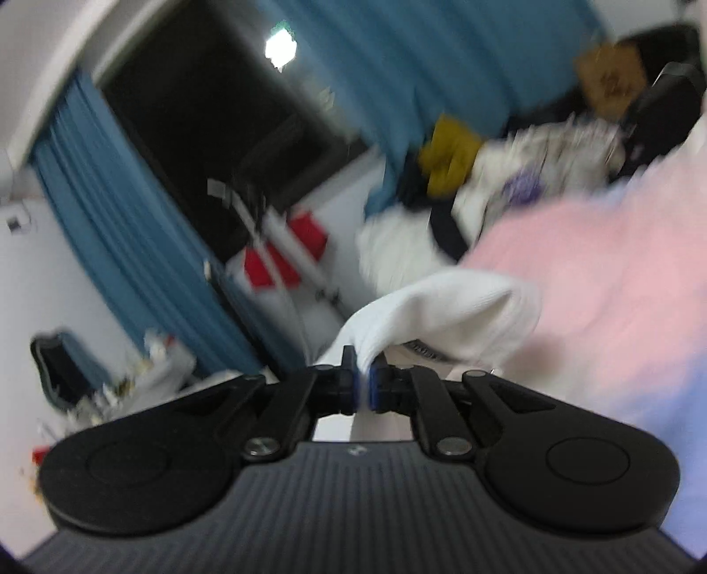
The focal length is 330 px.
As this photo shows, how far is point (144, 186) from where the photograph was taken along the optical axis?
144.6 cm

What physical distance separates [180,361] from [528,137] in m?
1.906

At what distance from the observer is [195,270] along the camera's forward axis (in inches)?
62.09

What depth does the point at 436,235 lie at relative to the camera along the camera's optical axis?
942 mm

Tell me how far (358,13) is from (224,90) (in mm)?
819

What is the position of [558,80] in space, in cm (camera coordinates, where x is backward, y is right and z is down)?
(-113.7, 93.1, -93.6)

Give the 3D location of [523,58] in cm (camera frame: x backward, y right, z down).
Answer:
(-111.9, 73.9, -100.5)

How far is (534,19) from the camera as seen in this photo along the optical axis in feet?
3.376

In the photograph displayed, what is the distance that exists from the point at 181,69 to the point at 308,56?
0.888m

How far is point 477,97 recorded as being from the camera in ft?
4.016

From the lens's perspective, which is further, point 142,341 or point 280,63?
point 142,341

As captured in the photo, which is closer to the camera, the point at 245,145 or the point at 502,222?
the point at 502,222

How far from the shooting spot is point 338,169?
1.539m

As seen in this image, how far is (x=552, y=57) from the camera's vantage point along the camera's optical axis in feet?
3.594

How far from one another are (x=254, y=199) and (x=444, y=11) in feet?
3.882

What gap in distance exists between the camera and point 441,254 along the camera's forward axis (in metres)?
0.908

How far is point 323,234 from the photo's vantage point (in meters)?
1.506

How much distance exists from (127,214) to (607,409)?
6.767 feet

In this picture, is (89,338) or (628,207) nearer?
(628,207)

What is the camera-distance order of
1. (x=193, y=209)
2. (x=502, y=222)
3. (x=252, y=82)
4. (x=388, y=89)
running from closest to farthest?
(x=502, y=222)
(x=388, y=89)
(x=252, y=82)
(x=193, y=209)

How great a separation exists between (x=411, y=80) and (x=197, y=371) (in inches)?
75.91

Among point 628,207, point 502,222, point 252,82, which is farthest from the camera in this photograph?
point 252,82

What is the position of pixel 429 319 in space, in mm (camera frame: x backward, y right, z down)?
(-143, 30, 18)
